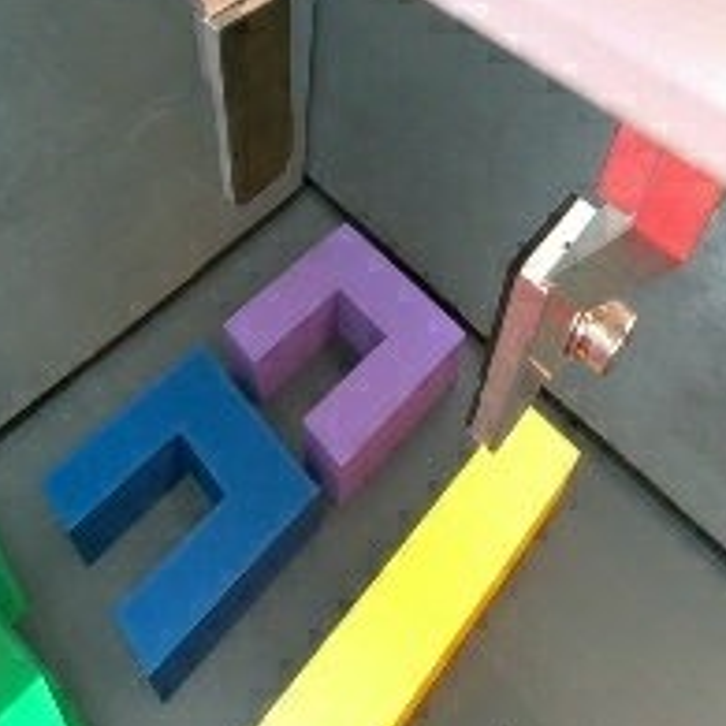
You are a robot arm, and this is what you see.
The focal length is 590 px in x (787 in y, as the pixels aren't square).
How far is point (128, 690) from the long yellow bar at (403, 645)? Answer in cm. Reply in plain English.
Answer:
From point (128, 690) to the long yellow bar at (403, 645) it is 13.1 centimeters.
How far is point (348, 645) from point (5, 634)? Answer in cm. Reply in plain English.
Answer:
From point (348, 645) to point (5, 634) it is 13.0 centimeters.
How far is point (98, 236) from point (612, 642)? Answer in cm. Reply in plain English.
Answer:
From point (98, 236) to point (612, 642) it is 33.0 centimeters.
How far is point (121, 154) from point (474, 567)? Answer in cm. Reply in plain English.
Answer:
From point (121, 154) to point (474, 567) it is 27.3 centimeters.
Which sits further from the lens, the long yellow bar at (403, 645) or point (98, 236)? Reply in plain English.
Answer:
Checking point (98, 236) against the long yellow bar at (403, 645), the farther from the camera turns out to be point (98, 236).
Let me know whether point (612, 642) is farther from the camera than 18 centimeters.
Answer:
yep
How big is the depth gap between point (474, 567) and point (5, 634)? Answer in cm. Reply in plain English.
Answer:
Relative to the camera, point (474, 567) is deeper than point (5, 634) by 6.7 centimeters.
